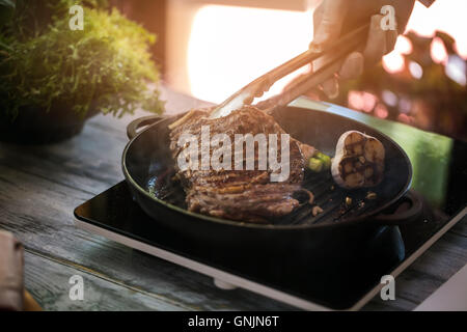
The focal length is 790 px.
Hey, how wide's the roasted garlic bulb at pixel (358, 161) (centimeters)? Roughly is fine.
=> approx. 6 centimeters
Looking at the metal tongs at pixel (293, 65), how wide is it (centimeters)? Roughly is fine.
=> approx. 4 centimeters
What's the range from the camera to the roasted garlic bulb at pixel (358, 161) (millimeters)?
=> approx. 782 millimeters
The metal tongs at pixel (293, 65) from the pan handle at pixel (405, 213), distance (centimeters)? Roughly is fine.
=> approx. 21 centimeters
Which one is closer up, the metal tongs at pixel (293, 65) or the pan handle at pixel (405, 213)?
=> the pan handle
